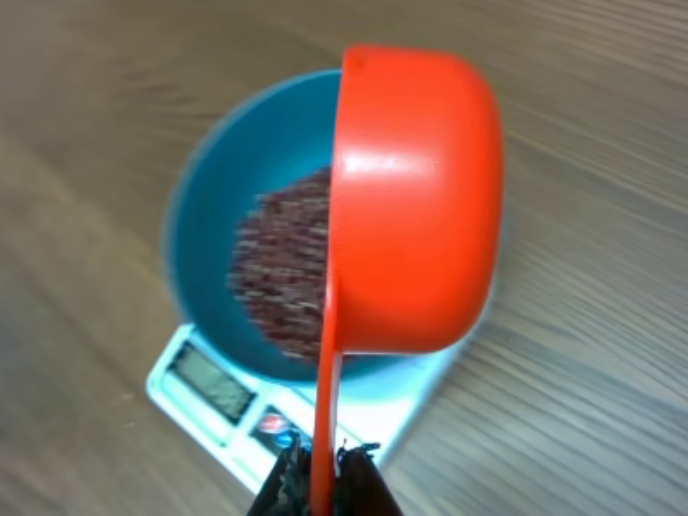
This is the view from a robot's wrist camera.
Question: How far should the end effector advance along its axis to be level with the scale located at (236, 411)?
Answer: 20.2 cm

Question: what move, relative to the hand itself, reaches the scoop
Answer: right: 1.3 cm; up: 4.9 cm; forward: 2.1 cm

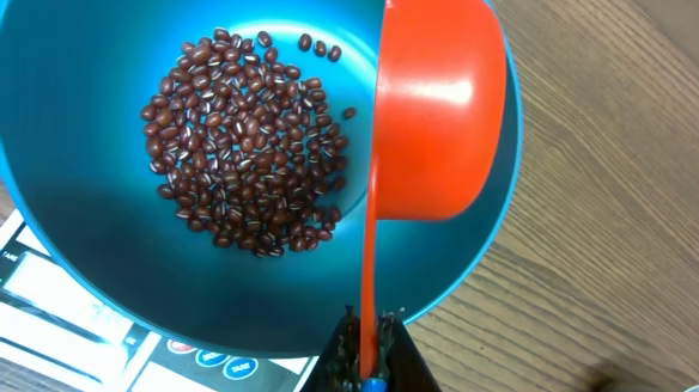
Question: How far should the end effector advance along its axis to be level with the orange scoop?
Answer: 1.6 cm

Question: what move, relative to the hand itself, reaches the bowl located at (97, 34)
Answer: left: 9.7 cm; up: 6.6 cm; forward: 7.0 cm

